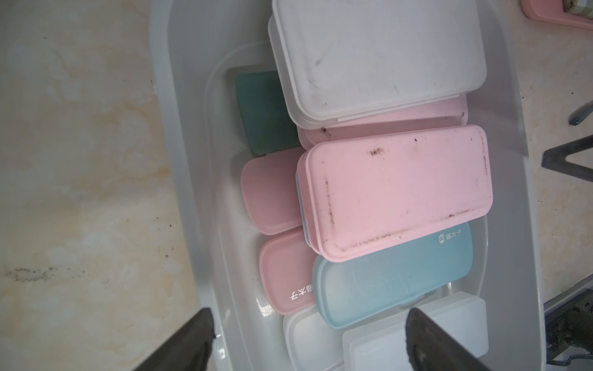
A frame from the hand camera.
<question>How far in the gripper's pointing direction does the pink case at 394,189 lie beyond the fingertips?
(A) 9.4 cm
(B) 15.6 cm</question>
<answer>(A)</answer>
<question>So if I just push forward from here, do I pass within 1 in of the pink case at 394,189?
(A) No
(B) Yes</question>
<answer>(A)</answer>
